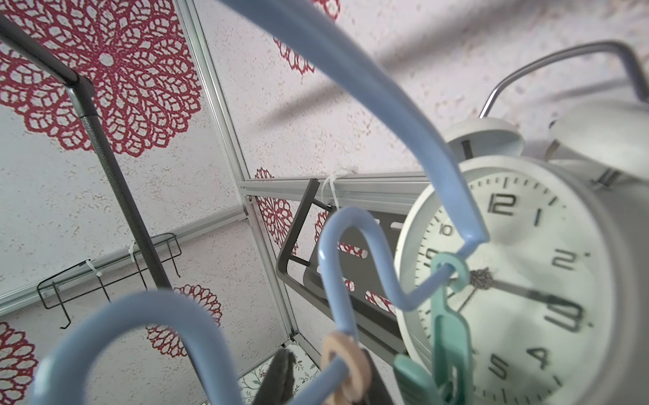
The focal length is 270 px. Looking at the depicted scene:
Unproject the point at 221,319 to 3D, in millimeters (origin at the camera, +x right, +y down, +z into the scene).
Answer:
(-280, 297, 726)

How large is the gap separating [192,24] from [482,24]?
26.54 inches

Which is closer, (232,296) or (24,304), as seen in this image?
(24,304)

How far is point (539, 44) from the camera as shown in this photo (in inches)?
6.26

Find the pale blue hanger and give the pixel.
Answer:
[398,111]

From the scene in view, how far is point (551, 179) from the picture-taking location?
9.4 cm

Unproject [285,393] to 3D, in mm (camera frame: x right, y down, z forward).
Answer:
(-11, 47, 71)

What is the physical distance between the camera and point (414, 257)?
0.157m

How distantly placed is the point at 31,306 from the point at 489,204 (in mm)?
798

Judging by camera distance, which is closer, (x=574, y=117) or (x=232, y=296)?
(x=574, y=117)

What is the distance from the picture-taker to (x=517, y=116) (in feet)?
0.582

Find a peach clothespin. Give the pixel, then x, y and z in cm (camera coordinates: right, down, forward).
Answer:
(346,364), at (0.6, 4.1, 7.3)

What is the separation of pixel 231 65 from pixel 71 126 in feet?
1.137

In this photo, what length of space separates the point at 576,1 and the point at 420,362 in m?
0.186

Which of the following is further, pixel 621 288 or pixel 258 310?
pixel 258 310

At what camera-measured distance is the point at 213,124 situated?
693 millimetres

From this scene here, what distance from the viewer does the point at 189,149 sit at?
66.8cm

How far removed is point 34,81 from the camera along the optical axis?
522 mm

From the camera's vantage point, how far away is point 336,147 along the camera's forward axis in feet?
1.169
